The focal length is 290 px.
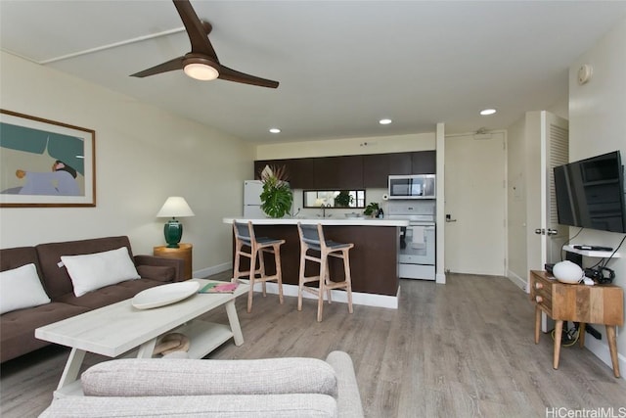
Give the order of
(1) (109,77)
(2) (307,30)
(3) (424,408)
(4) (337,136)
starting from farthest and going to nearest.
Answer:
(4) (337,136)
(1) (109,77)
(2) (307,30)
(3) (424,408)

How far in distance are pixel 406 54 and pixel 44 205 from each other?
3539 millimetres

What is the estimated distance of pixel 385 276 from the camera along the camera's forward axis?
129 inches

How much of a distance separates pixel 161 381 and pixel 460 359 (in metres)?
2.18

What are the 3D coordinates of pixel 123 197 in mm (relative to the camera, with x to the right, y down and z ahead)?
(-2240, -139, 3395)

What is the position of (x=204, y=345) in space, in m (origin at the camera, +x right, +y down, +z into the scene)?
(-0.82, 1.03, 2.17)

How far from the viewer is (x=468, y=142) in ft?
16.0

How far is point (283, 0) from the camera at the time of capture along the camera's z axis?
1789 millimetres

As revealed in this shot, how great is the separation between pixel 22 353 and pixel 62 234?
4.38 ft

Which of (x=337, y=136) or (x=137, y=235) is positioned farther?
(x=337, y=136)

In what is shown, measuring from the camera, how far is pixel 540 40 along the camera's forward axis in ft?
7.23

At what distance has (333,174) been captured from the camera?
5.32 metres

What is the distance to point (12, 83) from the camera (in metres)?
2.48

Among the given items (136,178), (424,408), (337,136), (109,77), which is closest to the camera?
(424,408)

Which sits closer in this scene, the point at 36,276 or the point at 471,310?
the point at 36,276

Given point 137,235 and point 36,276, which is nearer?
point 36,276

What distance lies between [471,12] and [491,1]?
12 cm

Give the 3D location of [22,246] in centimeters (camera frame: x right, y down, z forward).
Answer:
(-257, 33, 254)

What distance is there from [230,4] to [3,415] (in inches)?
107

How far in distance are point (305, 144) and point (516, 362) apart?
15.2ft

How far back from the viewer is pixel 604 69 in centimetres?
214

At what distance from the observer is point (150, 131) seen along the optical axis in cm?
371

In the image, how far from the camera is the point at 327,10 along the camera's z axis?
188 cm
